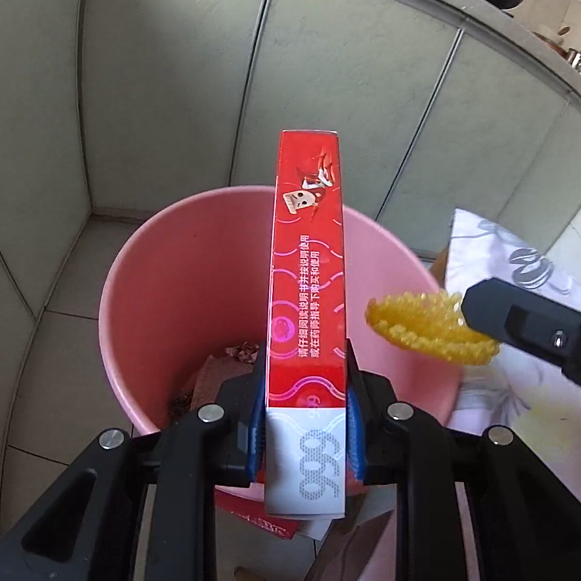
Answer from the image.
Since the red packet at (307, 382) won't move, the pink bin at (184, 292) must go to the right in the image to meet it.
the depth move for the pink bin at (184, 292) to reach the red packet, relative to the camera, is closer
Sliding the red packet over to the pink bin at (184, 292) would move it in the image in this vertical direction: up.
